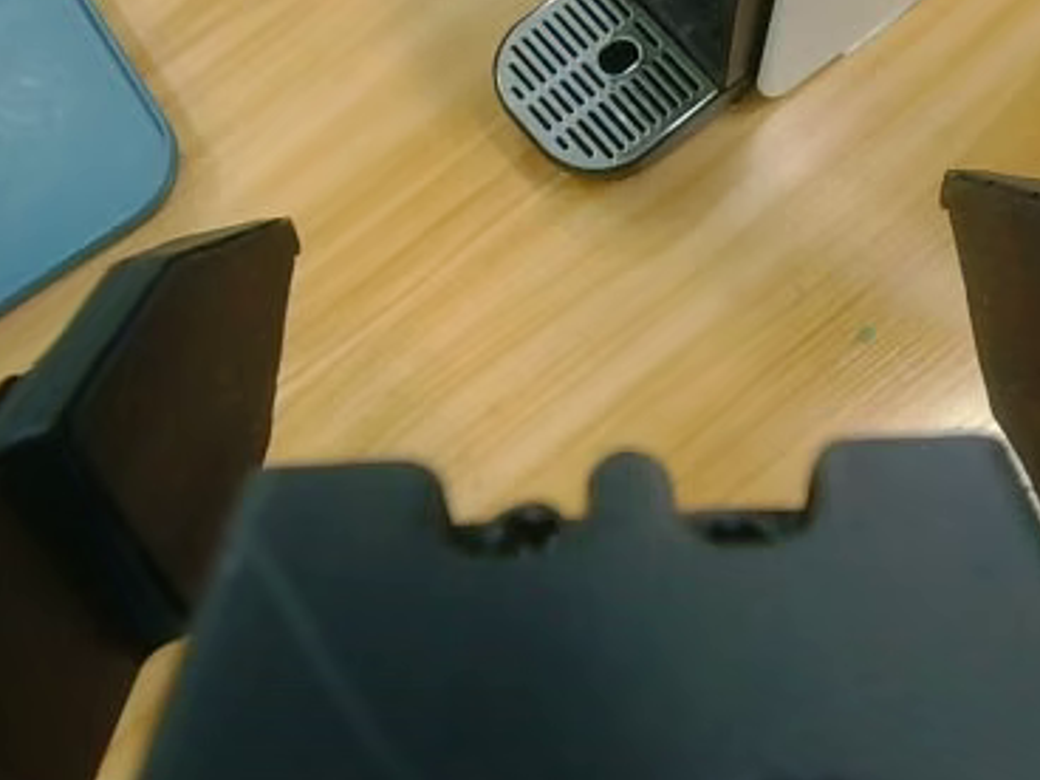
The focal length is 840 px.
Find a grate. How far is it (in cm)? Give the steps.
Location: (594, 83)
Opposite edges: (531, 11), (657, 149)
Span in the image = √((657 - 531)² + (149 - 11)²) = 187 px
Physical span ≈ 8.4 cm
Distance from the camera = focal length · physical span / span in the image = 840 · 8.4 / 187 = 37.7 cm
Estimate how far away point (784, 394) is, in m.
0.348
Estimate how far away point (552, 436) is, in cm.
34.8
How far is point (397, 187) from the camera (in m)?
0.379
